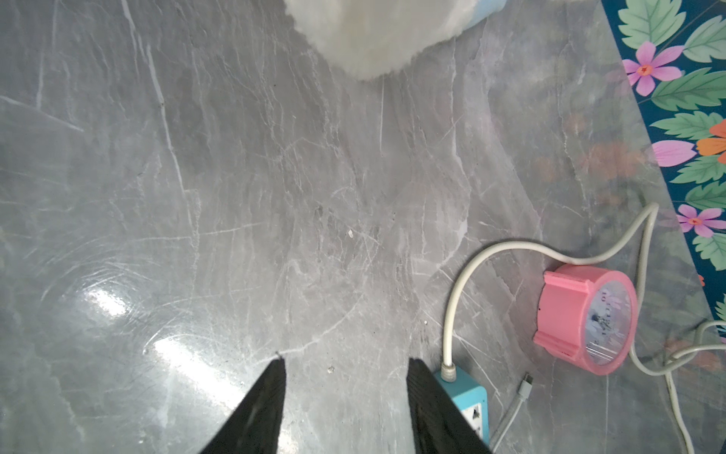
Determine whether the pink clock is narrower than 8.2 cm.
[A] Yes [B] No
B
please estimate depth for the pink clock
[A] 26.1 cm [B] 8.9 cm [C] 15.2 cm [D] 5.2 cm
A
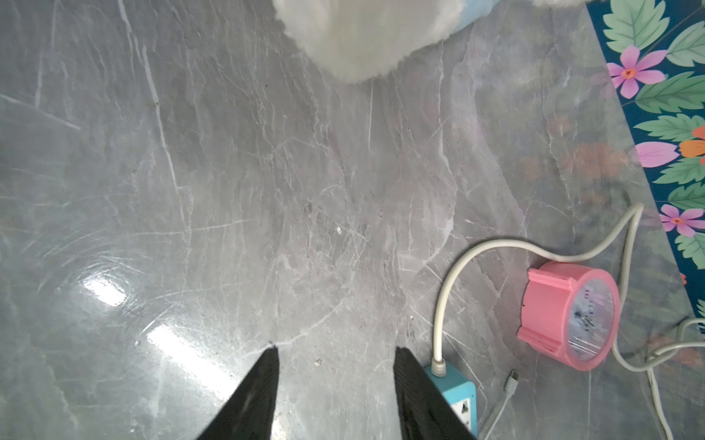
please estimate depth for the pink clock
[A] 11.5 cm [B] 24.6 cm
B
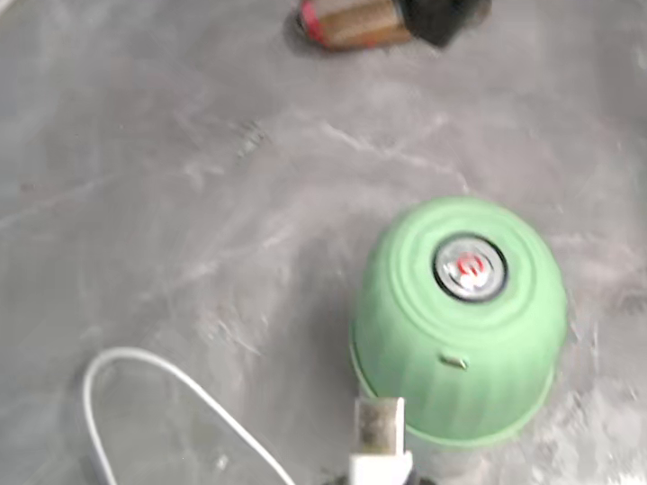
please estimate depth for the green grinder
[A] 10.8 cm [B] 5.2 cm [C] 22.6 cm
C
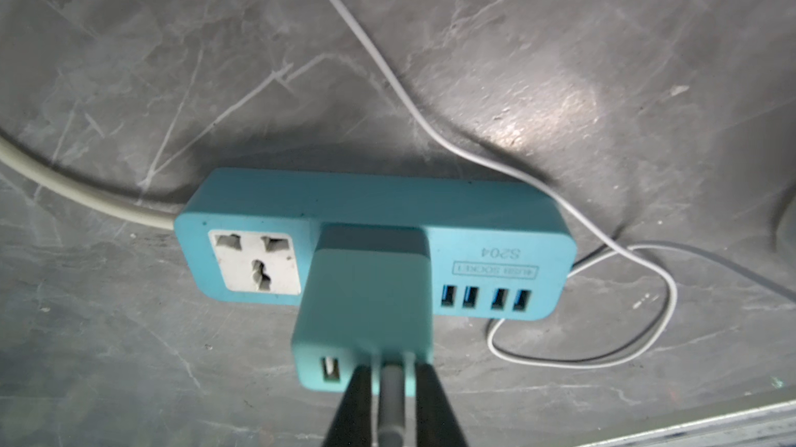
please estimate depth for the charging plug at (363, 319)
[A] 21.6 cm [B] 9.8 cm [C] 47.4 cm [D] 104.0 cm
B
